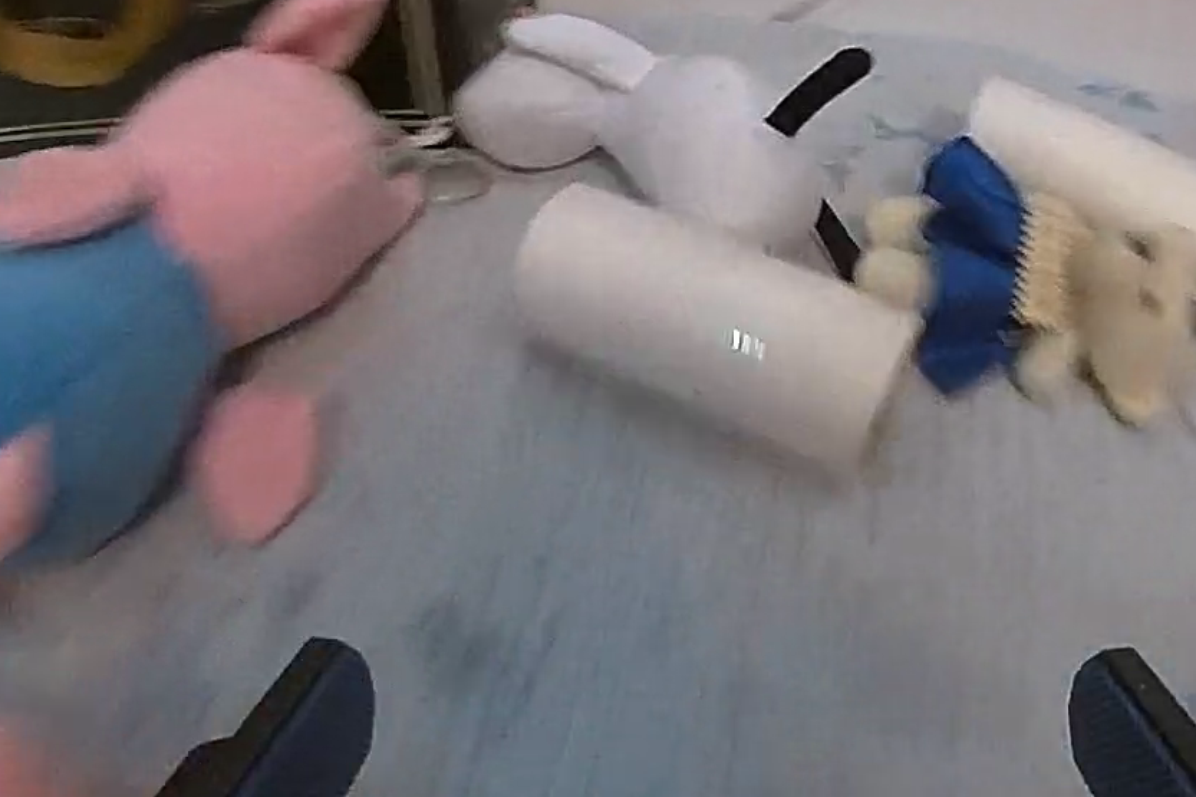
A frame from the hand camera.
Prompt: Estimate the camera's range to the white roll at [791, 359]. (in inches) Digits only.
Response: 7.7

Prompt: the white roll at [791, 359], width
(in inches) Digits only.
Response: 1.6

